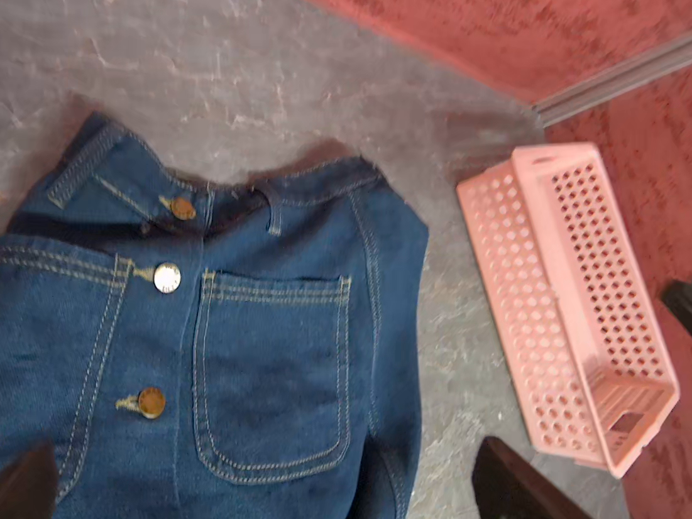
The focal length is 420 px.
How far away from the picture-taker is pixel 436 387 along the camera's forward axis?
1.588 feet

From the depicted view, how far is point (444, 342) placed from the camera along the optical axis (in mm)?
507

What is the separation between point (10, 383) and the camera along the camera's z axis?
19.1 cm

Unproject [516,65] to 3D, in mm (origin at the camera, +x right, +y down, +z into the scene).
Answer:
(259, -289, 708)

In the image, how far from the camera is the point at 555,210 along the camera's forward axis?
0.72 metres

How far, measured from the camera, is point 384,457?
0.36 m

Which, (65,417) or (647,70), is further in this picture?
(647,70)

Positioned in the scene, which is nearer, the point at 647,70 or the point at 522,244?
the point at 522,244

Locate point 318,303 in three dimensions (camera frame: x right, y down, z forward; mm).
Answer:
(-25, 33, 347)

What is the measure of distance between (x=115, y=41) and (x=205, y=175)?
12.3 cm

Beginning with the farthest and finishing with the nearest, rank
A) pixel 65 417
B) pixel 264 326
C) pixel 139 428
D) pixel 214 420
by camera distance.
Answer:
pixel 264 326
pixel 214 420
pixel 139 428
pixel 65 417

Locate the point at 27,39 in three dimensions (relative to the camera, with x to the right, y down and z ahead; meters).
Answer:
(-0.225, -0.146, 0.254)

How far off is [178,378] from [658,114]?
81.5cm

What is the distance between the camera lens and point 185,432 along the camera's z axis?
0.27m

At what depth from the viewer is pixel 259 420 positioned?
0.29m

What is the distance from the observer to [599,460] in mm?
525

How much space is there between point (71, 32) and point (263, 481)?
331 millimetres

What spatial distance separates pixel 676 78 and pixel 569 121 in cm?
14.6

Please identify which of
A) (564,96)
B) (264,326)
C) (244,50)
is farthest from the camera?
(564,96)

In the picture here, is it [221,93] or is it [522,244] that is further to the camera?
[522,244]

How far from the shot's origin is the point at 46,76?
0.26 metres

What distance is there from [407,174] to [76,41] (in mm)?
371

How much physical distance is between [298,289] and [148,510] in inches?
6.61
